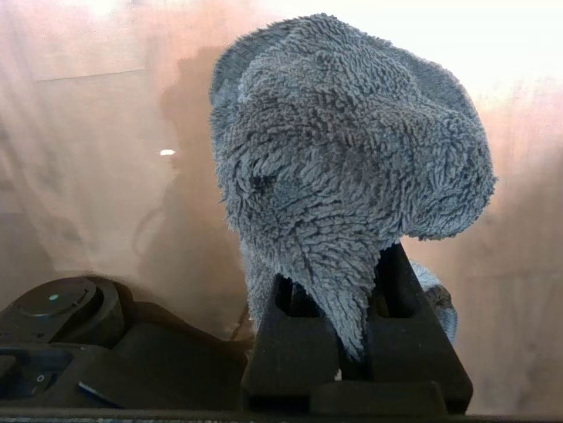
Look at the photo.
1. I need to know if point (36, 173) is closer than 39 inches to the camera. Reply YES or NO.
YES
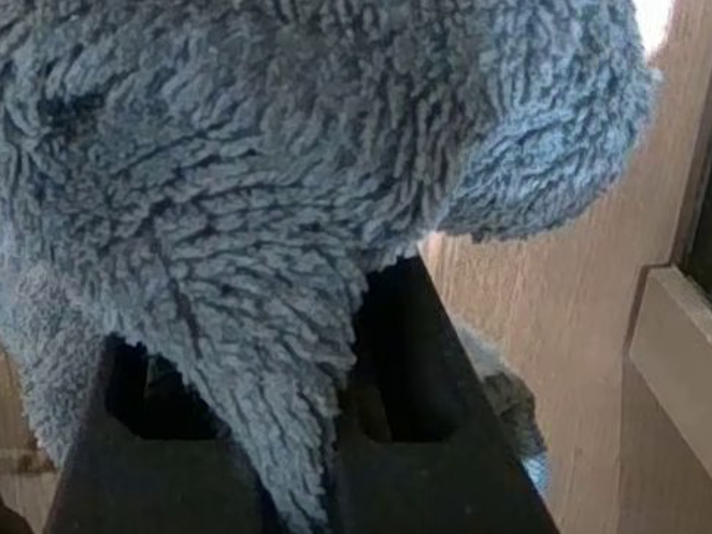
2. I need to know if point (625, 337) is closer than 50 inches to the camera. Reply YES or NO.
YES
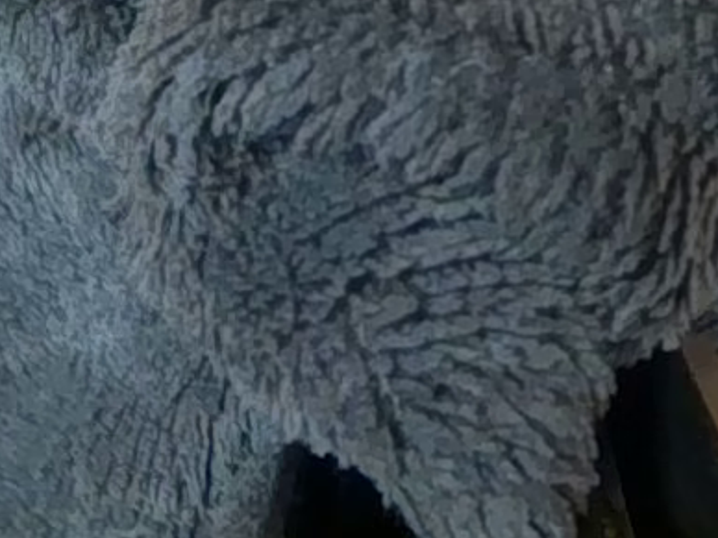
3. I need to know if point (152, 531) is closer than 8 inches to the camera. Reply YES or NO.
YES
